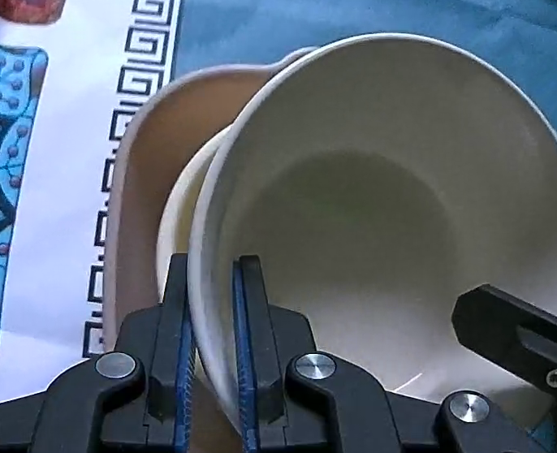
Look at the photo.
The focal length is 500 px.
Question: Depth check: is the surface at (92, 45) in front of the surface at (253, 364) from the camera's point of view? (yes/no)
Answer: no

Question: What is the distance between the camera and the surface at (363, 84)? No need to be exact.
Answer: 13 cm

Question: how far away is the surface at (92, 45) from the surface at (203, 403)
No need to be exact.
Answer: 18 cm

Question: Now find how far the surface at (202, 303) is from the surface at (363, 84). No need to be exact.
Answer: 8 cm

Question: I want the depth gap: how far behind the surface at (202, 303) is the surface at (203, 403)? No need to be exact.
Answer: 5 cm

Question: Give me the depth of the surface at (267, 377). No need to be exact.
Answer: 8 cm

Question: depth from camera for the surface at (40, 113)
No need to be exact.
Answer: 21 cm

